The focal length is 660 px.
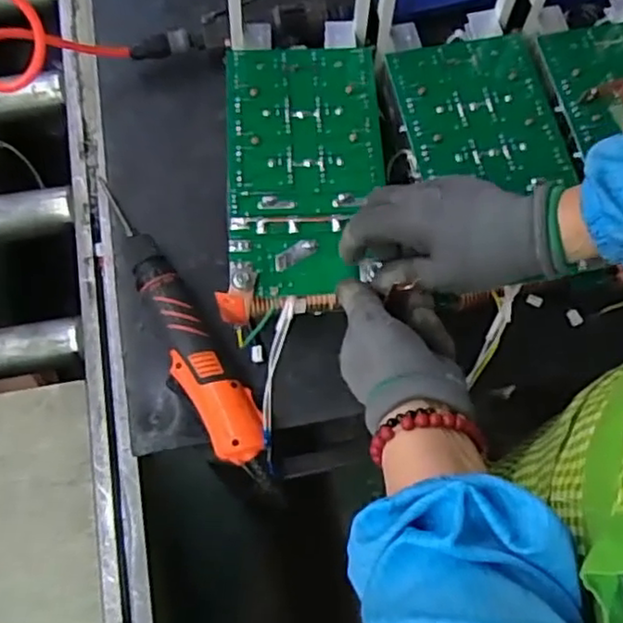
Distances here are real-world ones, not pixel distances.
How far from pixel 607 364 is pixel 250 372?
33.0 cm

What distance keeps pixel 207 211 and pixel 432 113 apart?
0.784 feet

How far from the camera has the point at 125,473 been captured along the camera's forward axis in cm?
58.3

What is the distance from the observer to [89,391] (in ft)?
1.98

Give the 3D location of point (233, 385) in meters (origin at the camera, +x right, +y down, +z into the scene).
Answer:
(-0.067, 0.063, 0.569)

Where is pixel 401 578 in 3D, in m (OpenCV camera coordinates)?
(0.042, 0.125, 0.311)

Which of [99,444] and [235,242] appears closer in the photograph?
[235,242]

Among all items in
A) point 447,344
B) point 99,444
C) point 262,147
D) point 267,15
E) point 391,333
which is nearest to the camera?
point 391,333

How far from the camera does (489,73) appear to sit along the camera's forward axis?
1.864 feet

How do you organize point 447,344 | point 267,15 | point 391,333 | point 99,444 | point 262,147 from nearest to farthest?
point 391,333 < point 447,344 < point 262,147 < point 99,444 < point 267,15

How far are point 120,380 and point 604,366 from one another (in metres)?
0.45

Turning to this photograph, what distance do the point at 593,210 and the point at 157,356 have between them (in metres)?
0.40

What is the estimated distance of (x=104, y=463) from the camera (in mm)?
590

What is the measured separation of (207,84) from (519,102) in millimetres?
344

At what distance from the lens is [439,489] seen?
31.9 centimetres

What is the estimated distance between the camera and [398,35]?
594mm

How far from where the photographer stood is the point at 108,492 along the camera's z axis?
58.3 cm

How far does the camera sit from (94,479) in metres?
0.58

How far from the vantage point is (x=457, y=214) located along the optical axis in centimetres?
43.4

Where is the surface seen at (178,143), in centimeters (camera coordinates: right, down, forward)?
(-13.7, -17.3, 68.3)

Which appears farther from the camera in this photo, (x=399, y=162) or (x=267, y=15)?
(x=267, y=15)

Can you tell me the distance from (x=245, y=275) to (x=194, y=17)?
1.356 feet
